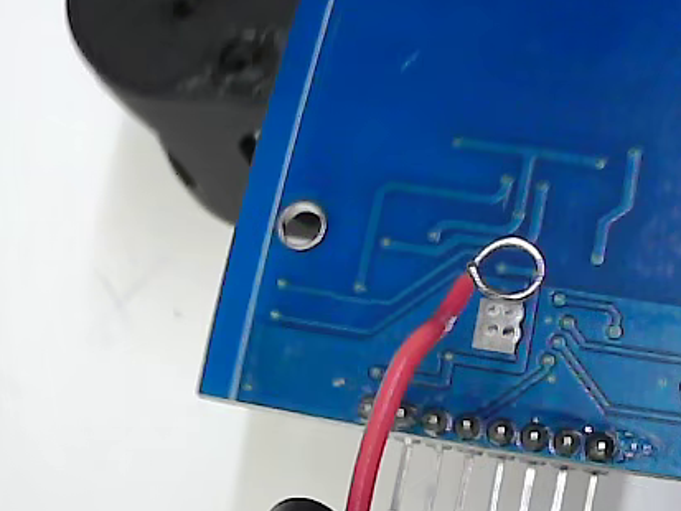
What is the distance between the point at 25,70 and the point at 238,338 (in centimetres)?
16.0

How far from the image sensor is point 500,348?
173 mm

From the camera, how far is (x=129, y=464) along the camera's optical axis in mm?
265

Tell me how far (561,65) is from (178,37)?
0.237 feet

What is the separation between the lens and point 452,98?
0.19m

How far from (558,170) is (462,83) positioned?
0.074ft

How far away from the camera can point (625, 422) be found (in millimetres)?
167

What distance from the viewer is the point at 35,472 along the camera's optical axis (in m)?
0.27

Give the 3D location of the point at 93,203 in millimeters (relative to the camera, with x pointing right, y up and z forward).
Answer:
(-65, 14, 289)

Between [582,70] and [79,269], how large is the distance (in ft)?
0.49

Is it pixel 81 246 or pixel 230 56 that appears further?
pixel 81 246

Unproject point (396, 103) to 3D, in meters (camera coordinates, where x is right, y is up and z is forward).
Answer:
(0.009, 0.026, 0.190)

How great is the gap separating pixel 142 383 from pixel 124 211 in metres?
0.04

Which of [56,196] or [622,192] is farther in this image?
[56,196]

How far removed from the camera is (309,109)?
19.3 centimetres

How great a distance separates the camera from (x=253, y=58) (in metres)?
0.20

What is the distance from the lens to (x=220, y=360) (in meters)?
0.18

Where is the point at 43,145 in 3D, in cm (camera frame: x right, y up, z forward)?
(-8.2, 3.0, 29.8)

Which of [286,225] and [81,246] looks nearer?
[286,225]

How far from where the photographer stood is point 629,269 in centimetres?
17.3
